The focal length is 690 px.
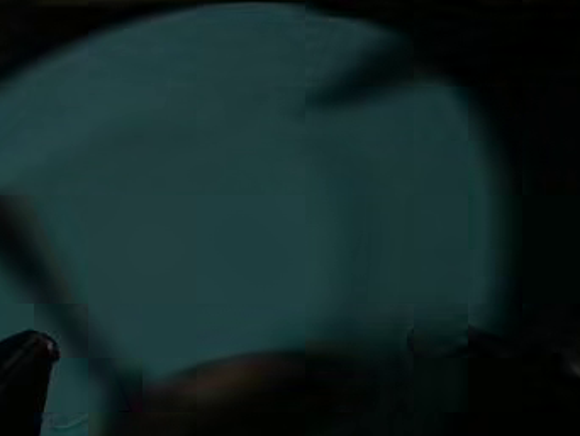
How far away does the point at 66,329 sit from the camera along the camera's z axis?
17.8 cm

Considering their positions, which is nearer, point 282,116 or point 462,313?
point 462,313

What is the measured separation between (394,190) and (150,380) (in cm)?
7.3

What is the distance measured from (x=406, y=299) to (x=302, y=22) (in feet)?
0.367

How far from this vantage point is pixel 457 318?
0.137 m

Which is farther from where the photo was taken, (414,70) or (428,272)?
(414,70)

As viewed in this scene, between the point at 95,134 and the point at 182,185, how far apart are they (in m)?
0.054

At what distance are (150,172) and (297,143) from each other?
5.2 centimetres

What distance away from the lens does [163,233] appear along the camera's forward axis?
195 mm

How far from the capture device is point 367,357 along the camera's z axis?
140 millimetres

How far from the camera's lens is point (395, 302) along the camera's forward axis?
5.73 inches

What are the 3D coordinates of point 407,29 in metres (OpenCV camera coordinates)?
(0.035, -0.056, 0.216)

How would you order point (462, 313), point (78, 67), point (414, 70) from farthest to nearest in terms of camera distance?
point (78, 67)
point (414, 70)
point (462, 313)

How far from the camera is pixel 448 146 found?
0.171 meters

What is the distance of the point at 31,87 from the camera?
252mm

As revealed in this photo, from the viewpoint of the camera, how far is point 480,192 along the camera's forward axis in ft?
0.517

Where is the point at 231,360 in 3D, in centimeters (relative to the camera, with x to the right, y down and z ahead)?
(-1.3, 3.2, 15.1)

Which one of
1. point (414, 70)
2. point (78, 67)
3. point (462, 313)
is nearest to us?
point (462, 313)

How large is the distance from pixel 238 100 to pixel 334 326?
101 mm

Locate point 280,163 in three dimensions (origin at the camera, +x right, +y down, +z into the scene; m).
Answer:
(-0.003, -0.015, 0.197)

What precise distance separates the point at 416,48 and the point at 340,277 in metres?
0.082

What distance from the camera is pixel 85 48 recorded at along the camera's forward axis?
25.4 centimetres

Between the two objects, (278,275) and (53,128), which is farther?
(53,128)
